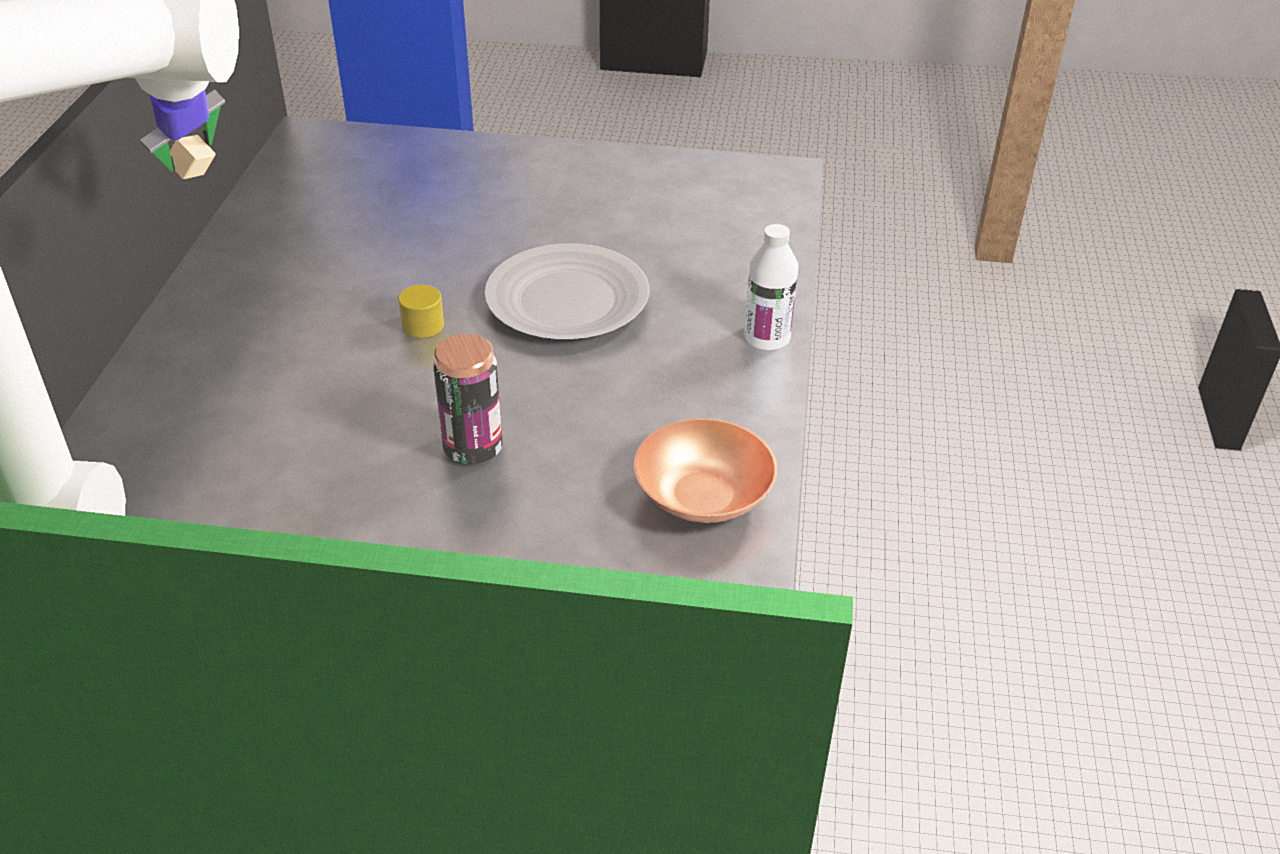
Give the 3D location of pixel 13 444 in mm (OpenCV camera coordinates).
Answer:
(-513, 14, 1072)

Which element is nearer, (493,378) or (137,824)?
(137,824)

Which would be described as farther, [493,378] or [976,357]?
[976,357]

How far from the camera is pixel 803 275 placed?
5.919 ft

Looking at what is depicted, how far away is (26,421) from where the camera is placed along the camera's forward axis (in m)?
1.069

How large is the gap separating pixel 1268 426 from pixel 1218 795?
0.997 m

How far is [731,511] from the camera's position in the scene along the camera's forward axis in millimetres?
1451

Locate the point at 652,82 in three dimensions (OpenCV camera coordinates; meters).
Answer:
(0.038, -1.043, 3.964)

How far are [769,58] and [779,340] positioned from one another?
2647 mm

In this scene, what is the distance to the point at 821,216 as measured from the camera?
11.190 feet

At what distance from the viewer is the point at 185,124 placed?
4.395 ft

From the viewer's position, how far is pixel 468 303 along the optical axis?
5.729 ft

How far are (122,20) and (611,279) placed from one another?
802 mm

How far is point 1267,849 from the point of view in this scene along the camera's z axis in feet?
6.718

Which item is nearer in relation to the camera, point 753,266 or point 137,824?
point 137,824

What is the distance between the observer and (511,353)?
1.667 m

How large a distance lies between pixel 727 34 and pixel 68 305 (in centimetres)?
292.2

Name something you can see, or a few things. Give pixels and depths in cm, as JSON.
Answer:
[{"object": "jar", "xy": [468, 398], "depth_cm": 143.8}, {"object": "cylinder", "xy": [421, 311], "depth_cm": 166.0}]
